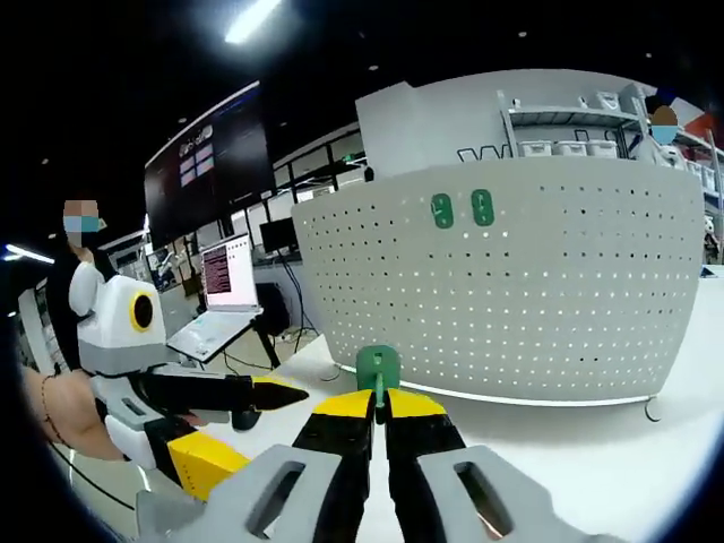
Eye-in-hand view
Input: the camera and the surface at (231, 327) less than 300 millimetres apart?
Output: no
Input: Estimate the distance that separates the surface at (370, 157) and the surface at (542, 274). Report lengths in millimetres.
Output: distance from the surface at (370, 157) to the surface at (542, 274) is roughly 2925 millimetres
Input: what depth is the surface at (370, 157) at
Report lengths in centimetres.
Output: The surface at (370, 157) sits 273.9 centimetres from the camera.
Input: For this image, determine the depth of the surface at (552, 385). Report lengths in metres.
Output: The z-distance from the camera to the surface at (552, 385) is 0.269 metres.
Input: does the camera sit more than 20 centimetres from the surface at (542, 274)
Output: yes
